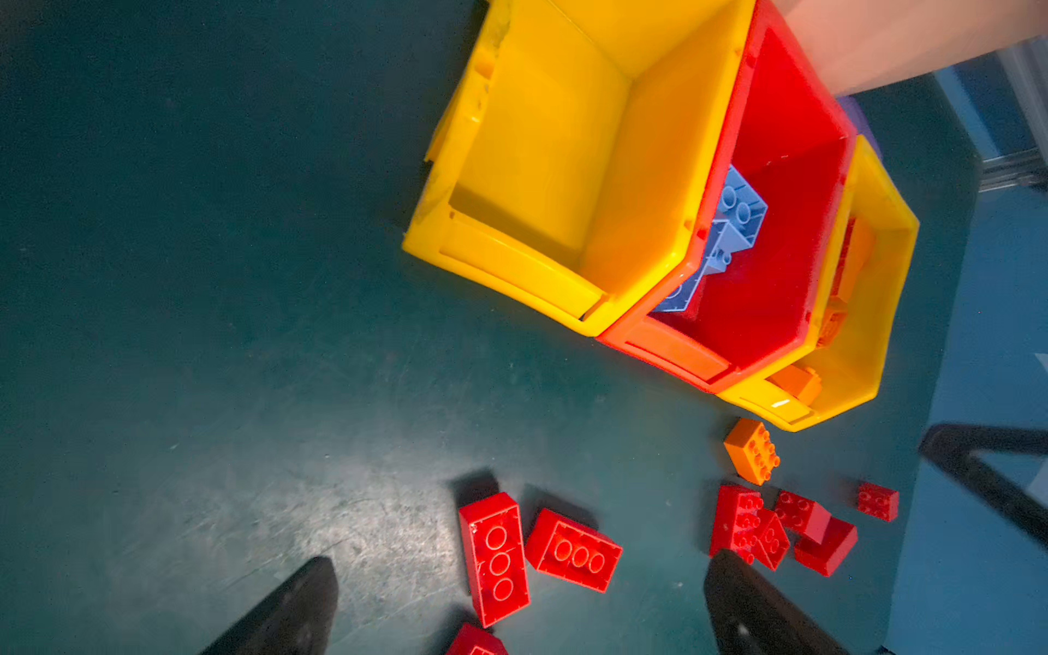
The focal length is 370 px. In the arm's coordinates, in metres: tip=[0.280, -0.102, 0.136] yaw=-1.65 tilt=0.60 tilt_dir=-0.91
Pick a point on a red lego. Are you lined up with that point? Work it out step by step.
Red lego: at (489, 519)
Where the gripper would land, going straight down: (411, 432)
Error right in the picture: about 0.040 m
Error up in the picture: about -0.050 m
Picture right, in the arm's axes = (cos(yaw), sin(yaw)) = (cos(-1.65), sin(-1.65)) = (-0.079, -0.997)
Picture up, in the arm's axes = (-sin(yaw), cos(yaw)) = (0.997, -0.079)
Move = error right * picture right + error up * picture up = 0.040 * (-0.079, -0.997) + (-0.050) * (0.997, -0.079) = (-0.053, -0.036) m
Goal = tip + move = (0.280, -0.102) + (-0.053, -0.036) = (0.227, -0.138) m
Length of the move = sqrt((-0.053)^2 + (-0.036)^2) = 0.064 m
Lined up (within 0.02 m)? 0.064 >= 0.02, so no
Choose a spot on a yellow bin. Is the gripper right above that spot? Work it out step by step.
Yellow bin: at (576, 137)
Where the gripper would land, going straight down: (411, 432)
Error right in the picture: about 0.105 m
Error up in the picture: about 0.168 m
Picture right, in the arm's axes = (cos(yaw), sin(yaw)) = (cos(-1.65), sin(-1.65)) = (-0.079, -0.997)
Picture up, in the arm's axes = (-sin(yaw), cos(yaw)) = (0.997, -0.079)
Move = error right * picture right + error up * picture up = 0.105 * (-0.079, -0.997) + 0.168 * (0.997, -0.079) = (0.159, -0.118) m
Goal = tip + move = (0.280, -0.102) + (0.159, -0.118) = (0.439, -0.220) m
Length of the move = sqrt(0.159^2 + (-0.118)^2) = 0.198 m
Lined up (within 0.02 m)? 0.198 >= 0.02, so no
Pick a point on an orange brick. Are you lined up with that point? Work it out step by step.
Orange brick: at (751, 448)
Where the gripper would land, going straight down: (411, 432)
Error right in the picture: about 0.281 m
Error up in the picture: about -0.044 m
Picture right, in the arm's axes = (cos(yaw), sin(yaw)) = (cos(-1.65), sin(-1.65)) = (-0.079, -0.997)
Picture up, in the arm's axes = (-sin(yaw), cos(yaw)) = (0.997, -0.079)
Move = error right * picture right + error up * picture up = 0.281 * (-0.079, -0.997) + (-0.044) * (0.997, -0.079) = (-0.066, -0.277) m
Goal = tip + move = (0.280, -0.102) + (-0.066, -0.277) = (0.214, -0.379) m
Length of the move = sqrt((-0.066)^2 + (-0.277)^2) = 0.285 m
Lined up (within 0.02 m)? 0.285 >= 0.02, so no
